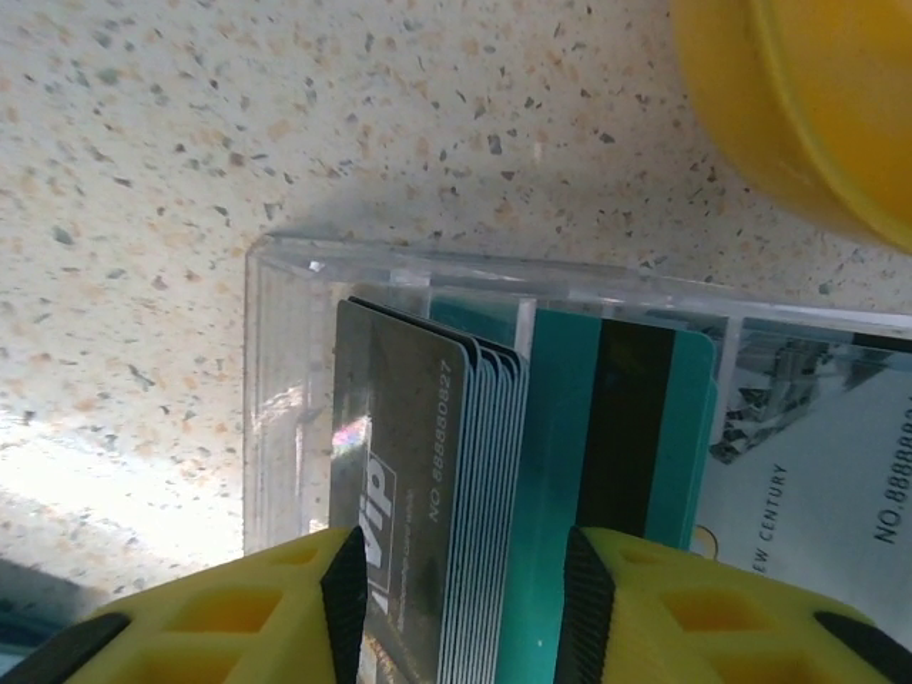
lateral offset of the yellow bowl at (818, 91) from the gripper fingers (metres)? 0.087 metres to the right, more or less.
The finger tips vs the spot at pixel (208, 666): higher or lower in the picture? The finger tips are higher in the picture.
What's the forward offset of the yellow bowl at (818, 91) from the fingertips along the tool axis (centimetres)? Looks like 8.2 centimetres.
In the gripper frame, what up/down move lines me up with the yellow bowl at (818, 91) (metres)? Move 0.069 metres up.
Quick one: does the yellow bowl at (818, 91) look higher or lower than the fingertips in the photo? The yellow bowl at (818, 91) is higher in the photo.
